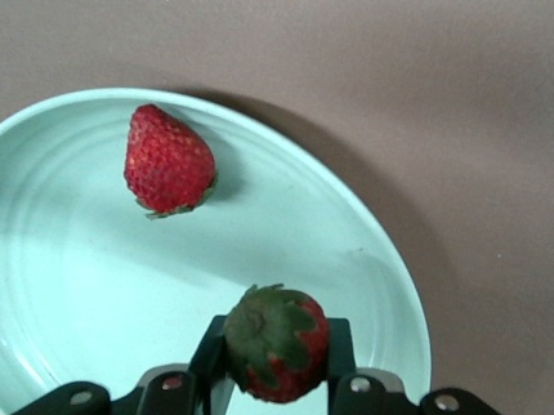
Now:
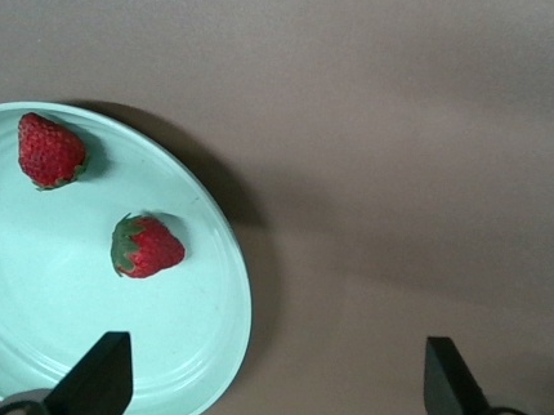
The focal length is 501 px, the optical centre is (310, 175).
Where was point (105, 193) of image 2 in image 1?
[227, 224]
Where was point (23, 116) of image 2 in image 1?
[139, 109]
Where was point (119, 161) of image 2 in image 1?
[254, 182]
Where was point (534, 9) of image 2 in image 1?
out of view
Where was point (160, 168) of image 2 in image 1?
[315, 200]
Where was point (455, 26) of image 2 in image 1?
out of view
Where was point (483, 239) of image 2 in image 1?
out of view
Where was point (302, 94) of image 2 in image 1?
[551, 126]
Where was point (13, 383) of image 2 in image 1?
out of view
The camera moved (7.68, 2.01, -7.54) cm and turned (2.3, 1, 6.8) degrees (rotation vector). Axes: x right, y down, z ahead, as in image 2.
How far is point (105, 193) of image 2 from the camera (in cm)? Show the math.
In image 1: (227, 224)
Lens distortion: small
Without the rotation = (227, 224) rotated by (-2.3, -1, -6.8) degrees = (225, 255)
Parallax in x = 225 − 105 = 120 px
Pixels from centre = 225 − 310 = -85 px
Depth = (focal length × move right − pixels from centre × move ahead) / parallax = (501 × 7.68 − (-85) × (-7.54)) / 120 = (3847.68 − 640.9) / 120 = 3206.78 / 120 = 26.7 cm
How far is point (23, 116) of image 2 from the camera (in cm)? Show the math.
In image 1: (139, 109)
Lens distortion: small
Without the rotation = (139, 109) rotated by (-2.3, -1, -6.8) degrees = (124, 150)
Parallax in x = 124 − 23 = 101 px
Pixels from centre = 124 − 310 = -186 px
Depth = (focal length × move right − pixels from centre × move ahead) / parallax = (501 × 7.68 − (-186) × (-7.54)) / 101 = (3847.68 − 1402.44) / 101 = 2445.24 / 101 = 24.2 cm
